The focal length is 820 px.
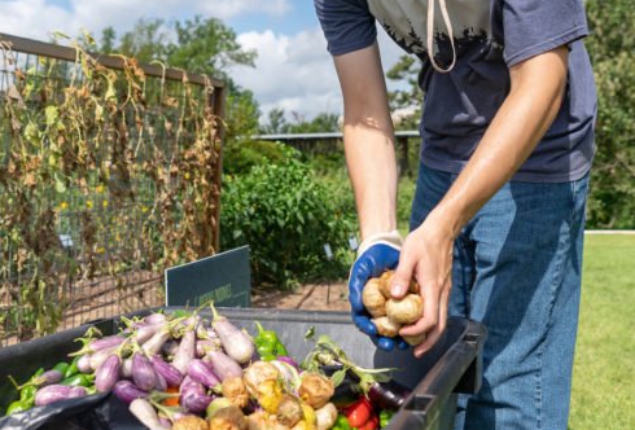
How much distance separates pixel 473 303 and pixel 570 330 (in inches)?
9.9

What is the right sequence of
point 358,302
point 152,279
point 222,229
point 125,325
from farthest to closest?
1. point 222,229
2. point 152,279
3. point 125,325
4. point 358,302

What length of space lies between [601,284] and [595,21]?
9.83 meters

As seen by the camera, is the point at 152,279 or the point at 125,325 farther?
the point at 152,279

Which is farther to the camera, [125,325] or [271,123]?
[271,123]

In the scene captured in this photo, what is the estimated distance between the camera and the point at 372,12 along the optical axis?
7.51 ft

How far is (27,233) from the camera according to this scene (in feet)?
11.3

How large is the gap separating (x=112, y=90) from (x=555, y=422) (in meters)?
2.50

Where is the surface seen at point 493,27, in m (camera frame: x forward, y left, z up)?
(1.98, -0.43, 0.46)

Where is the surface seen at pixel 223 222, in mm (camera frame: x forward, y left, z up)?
(6726, 772, -51)

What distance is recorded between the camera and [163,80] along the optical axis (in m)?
4.31

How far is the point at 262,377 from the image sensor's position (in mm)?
1682

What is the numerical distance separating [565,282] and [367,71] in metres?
0.79

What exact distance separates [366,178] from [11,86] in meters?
1.71

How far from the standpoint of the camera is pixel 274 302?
20.8 feet

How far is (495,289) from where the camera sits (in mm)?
2116

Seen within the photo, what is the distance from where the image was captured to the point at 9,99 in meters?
3.22

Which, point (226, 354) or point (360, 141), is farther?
point (360, 141)

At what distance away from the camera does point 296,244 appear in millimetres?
7125

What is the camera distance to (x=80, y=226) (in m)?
3.92

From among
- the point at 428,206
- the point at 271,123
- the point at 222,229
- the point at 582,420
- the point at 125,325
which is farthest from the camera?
the point at 271,123

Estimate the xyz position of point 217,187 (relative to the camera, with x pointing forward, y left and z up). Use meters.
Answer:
(5.32, 0.65, 0.19)

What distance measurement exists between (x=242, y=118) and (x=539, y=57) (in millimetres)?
9731
